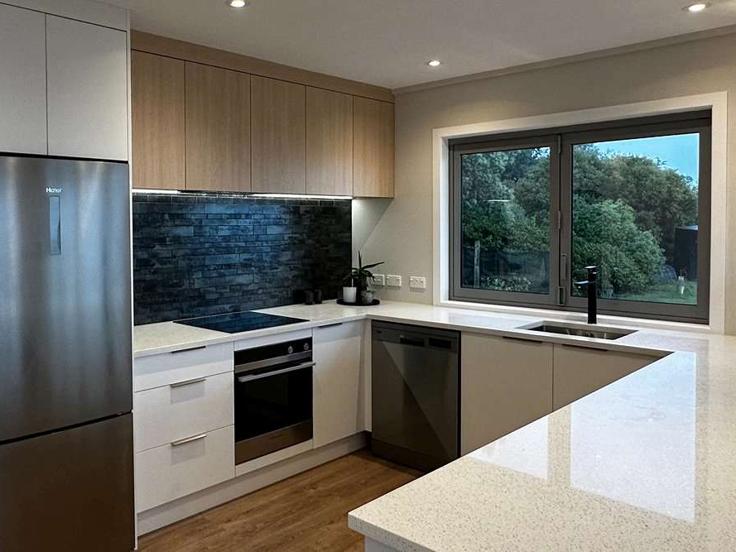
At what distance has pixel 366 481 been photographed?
12.1 ft

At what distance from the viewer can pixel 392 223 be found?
461cm

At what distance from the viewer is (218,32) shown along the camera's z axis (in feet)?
10.1

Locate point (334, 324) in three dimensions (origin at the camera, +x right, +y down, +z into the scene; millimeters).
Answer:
(-198, 261, 3780)

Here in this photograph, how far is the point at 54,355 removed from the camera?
2.32 meters

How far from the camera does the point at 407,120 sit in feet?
14.8

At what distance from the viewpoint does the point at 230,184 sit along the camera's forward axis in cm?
345

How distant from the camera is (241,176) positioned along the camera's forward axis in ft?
11.5

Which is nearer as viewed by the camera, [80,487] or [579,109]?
[80,487]

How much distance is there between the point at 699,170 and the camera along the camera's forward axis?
365 cm

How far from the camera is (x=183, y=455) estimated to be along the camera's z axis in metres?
2.98

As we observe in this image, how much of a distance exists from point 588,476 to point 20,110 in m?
2.06

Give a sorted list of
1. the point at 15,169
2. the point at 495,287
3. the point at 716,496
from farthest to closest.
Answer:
the point at 495,287, the point at 15,169, the point at 716,496

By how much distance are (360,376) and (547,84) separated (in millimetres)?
1899

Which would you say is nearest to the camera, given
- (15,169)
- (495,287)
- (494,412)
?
(15,169)

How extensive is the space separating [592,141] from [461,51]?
36.2 inches

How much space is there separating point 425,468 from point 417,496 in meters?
2.62

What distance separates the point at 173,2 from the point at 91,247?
3.32ft

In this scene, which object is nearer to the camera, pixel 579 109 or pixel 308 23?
pixel 308 23

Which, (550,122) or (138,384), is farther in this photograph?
(550,122)

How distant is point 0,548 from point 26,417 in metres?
0.45

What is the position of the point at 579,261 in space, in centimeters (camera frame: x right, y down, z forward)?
(114, -8, 408)

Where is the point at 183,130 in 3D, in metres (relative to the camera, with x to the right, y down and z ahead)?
(-0.89, -0.70, 3.20)
